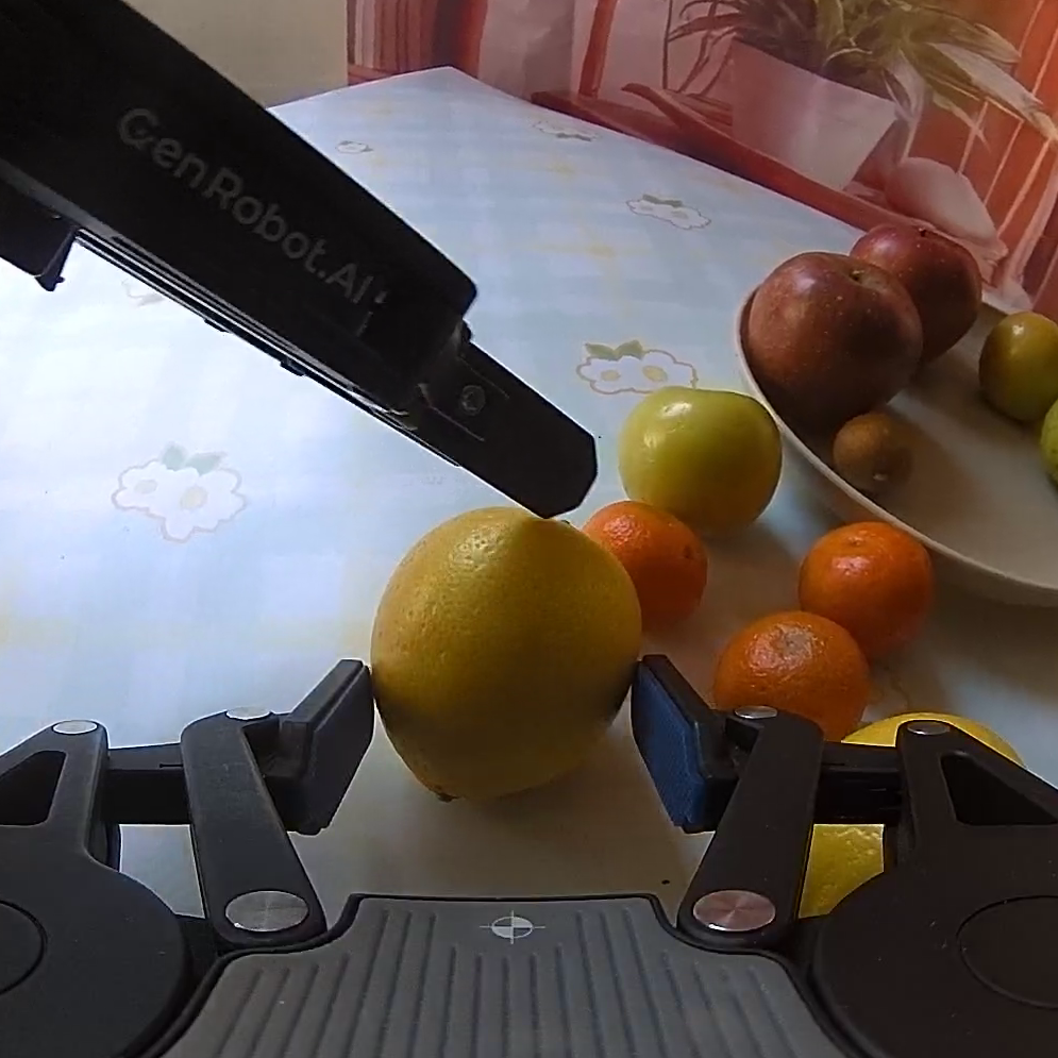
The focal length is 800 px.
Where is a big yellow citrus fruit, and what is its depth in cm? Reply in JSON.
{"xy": [506, 624], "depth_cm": 12.6}
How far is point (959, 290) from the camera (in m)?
0.280
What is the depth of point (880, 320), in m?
0.244
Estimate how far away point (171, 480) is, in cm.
24.7
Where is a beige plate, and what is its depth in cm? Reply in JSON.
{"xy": [978, 500], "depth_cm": 26.1}
